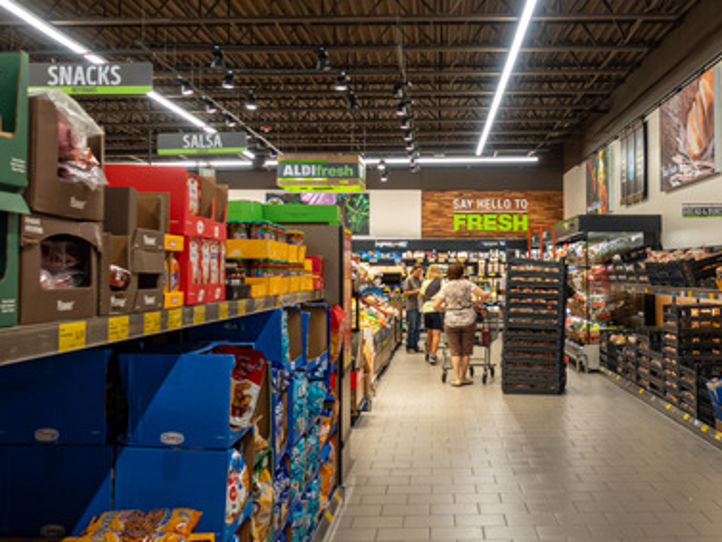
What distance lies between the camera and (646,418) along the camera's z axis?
7234 millimetres

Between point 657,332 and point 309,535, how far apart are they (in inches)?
239

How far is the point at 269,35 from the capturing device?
1285 cm

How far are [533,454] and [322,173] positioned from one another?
8724mm

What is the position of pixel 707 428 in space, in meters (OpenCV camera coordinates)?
(3.27, 1.49, 6.11)

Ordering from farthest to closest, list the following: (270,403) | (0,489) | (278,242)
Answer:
(278,242) → (270,403) → (0,489)

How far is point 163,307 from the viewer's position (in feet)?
6.59

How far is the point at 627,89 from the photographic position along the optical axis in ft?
43.3

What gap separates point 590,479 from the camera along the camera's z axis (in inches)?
201

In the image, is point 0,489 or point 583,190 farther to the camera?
point 583,190

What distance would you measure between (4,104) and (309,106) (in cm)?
1633

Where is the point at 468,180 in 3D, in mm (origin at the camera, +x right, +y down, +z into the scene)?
(3364, -2773, 21394)

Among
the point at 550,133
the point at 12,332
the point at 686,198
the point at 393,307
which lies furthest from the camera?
the point at 550,133

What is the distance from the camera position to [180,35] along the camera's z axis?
41.6 feet

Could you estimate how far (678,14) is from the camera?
9.54 meters

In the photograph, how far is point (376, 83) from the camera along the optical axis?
596 inches

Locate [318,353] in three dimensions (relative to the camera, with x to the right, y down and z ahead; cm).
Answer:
(-22, 48, 419)

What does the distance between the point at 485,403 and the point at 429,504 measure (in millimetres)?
3928

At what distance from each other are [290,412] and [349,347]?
2238mm

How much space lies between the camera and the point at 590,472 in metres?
5.30

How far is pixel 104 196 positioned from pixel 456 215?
65.0 feet

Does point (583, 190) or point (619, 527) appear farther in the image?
point (583, 190)

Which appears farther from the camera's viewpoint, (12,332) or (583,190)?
(583,190)
